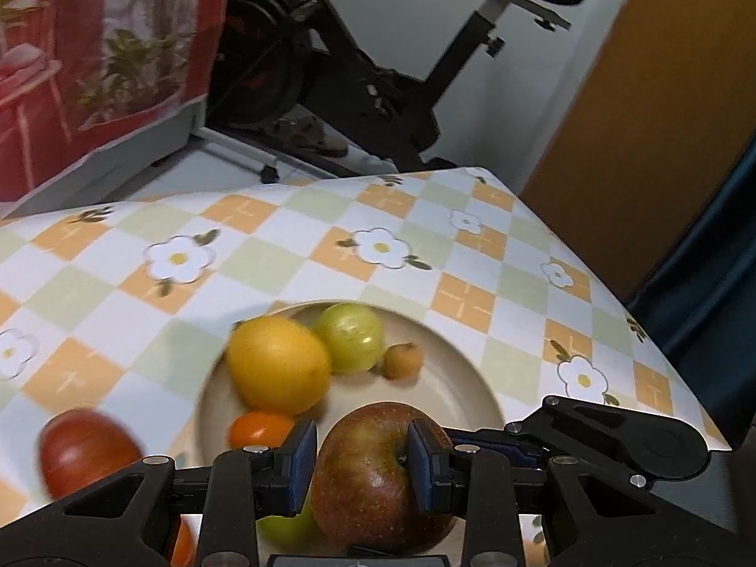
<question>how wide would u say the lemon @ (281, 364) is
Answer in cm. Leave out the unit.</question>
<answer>6.3</answer>
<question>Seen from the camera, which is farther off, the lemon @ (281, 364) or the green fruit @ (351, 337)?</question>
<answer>green fruit</answer>
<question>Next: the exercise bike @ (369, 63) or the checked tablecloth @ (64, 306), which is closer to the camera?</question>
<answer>checked tablecloth</answer>
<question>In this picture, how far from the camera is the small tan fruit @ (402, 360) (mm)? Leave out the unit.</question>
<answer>307</answer>
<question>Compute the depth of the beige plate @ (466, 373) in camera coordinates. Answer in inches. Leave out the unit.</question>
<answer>12.5</answer>
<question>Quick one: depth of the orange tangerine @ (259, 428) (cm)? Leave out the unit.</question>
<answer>23.5</answer>
